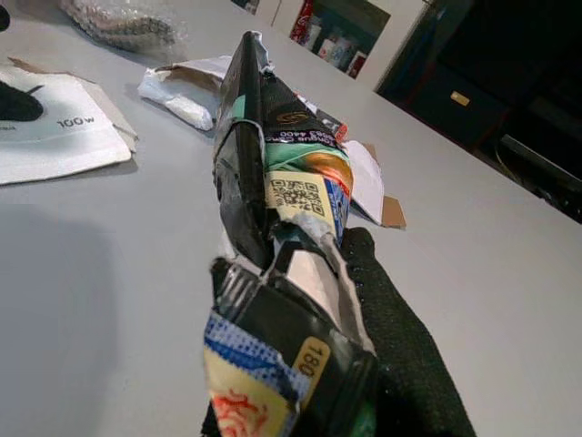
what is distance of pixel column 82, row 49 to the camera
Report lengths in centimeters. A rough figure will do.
It's roughly 32 cm from the lens.
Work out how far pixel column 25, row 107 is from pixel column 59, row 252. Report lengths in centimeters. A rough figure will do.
I'd say 11 cm.
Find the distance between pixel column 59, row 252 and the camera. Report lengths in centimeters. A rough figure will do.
17 cm.
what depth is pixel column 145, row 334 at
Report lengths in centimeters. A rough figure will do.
The depth is 16 cm.
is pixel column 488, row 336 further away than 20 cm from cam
Yep.
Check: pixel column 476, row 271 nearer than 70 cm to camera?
Yep.
